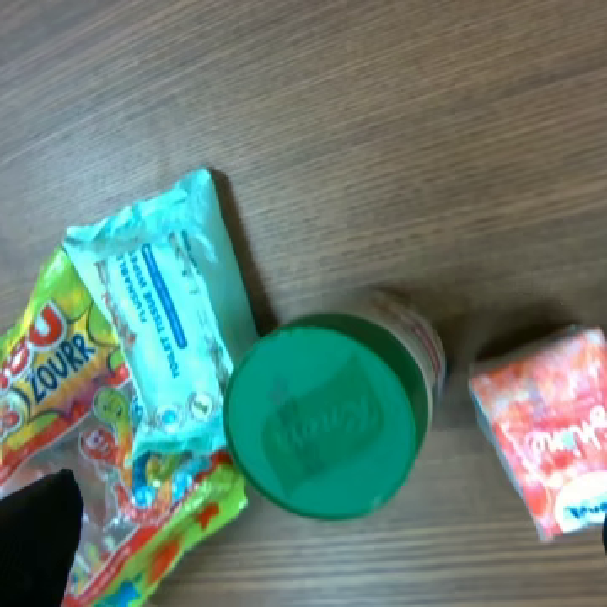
Prompt: Suppose a robot drags the pale blue packet seen at x=150, y=255 a little to the right. Relative to the image, is that away from the centre or toward the centre?
Response: Toward the centre.

Prompt: Which word wrongly describes where the pale blue packet seen at x=150, y=255 is relative to the small can seen at x=334, y=388, right or left?
Response: Right.

Prompt: If pixels are streamed from the bottom row upward, does the small can seen at x=334, y=388 arrive after the pale blue packet seen at x=150, y=255?
Response: No.

